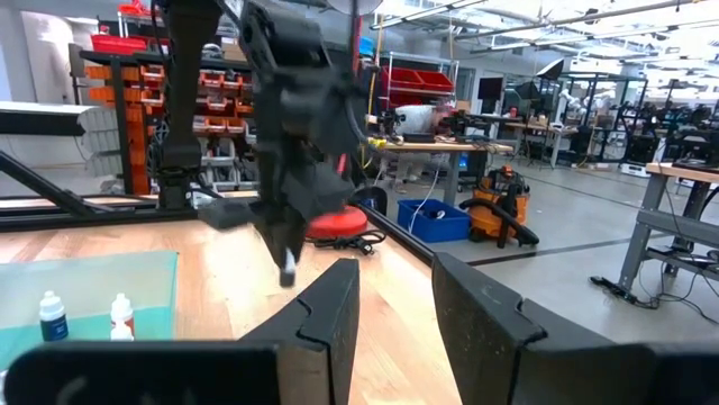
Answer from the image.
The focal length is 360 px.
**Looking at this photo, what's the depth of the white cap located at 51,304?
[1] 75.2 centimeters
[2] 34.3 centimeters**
2

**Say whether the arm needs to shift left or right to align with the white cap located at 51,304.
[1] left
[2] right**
1

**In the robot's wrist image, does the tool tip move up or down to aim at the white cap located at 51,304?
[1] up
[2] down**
2

